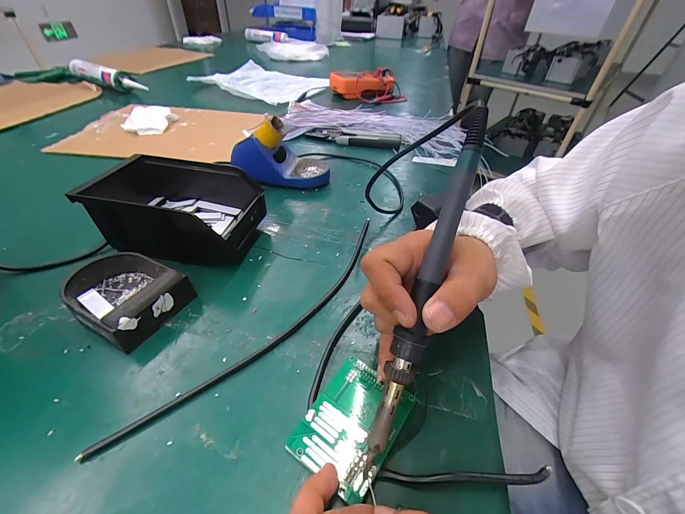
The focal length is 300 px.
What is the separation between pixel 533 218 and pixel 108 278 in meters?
0.449

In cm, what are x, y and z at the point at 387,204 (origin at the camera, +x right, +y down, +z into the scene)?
(6.7, -7.8, 45.1)

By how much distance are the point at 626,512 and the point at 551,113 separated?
8.878ft

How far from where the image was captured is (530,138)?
183.0 centimetres

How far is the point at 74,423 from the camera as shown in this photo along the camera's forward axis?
21.9 centimetres

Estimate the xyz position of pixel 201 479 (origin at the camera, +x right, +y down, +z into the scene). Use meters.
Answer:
(-0.091, 0.144, 0.197)

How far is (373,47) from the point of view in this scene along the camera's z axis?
167.6cm

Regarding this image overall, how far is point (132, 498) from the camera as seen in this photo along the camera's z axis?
0.188 m

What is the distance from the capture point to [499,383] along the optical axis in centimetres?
37.4

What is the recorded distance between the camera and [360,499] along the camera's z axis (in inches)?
7.21

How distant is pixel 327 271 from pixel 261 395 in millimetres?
147

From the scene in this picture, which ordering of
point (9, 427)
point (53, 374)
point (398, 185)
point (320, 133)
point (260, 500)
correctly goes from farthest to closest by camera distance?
1. point (320, 133)
2. point (398, 185)
3. point (53, 374)
4. point (9, 427)
5. point (260, 500)

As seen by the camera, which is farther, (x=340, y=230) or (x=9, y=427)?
(x=340, y=230)

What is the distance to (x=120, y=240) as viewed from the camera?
1.104 feet

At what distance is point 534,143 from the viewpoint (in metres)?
1.859

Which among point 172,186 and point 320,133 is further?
point 320,133

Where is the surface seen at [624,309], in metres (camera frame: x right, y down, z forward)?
(0.249, 0.047, 0.266)

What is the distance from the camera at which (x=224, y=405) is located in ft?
0.759

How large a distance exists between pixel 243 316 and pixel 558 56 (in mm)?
2022

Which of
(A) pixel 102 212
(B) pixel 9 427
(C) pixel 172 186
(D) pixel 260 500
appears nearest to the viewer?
(D) pixel 260 500

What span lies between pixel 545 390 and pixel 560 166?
260 mm

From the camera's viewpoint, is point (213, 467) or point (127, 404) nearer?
point (213, 467)

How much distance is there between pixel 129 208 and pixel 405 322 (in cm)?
28.8
